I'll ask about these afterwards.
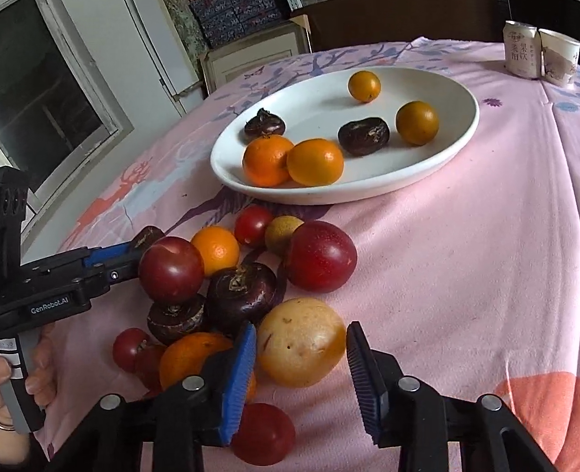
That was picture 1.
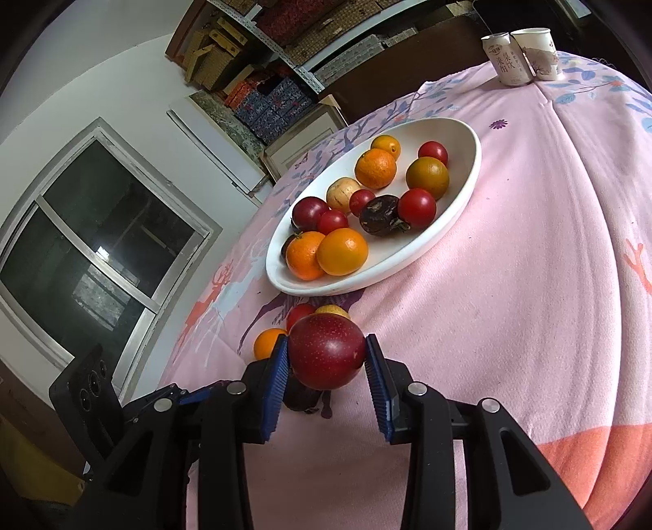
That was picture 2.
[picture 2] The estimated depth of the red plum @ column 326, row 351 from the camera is 105 mm.
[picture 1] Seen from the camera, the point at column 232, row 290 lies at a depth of 159 mm.
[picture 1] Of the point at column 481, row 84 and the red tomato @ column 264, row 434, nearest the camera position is the red tomato @ column 264, row 434.
